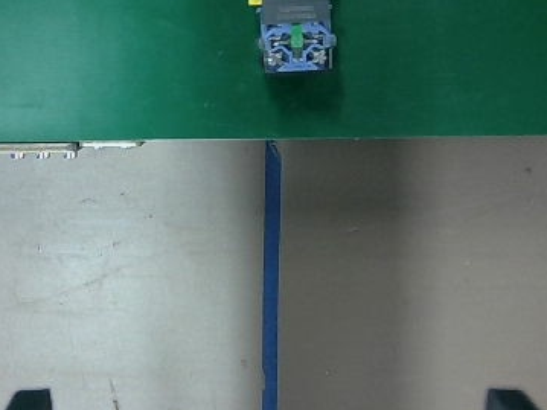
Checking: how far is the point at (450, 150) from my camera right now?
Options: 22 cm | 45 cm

45 cm

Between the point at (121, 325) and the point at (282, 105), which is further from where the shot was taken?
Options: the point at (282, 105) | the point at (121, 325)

the point at (121, 325)

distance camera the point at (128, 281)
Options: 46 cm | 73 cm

46 cm

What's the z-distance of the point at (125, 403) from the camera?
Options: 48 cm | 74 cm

48 cm

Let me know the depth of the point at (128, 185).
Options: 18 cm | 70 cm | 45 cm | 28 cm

45 cm

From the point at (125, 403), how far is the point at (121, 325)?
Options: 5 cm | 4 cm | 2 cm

5 cm

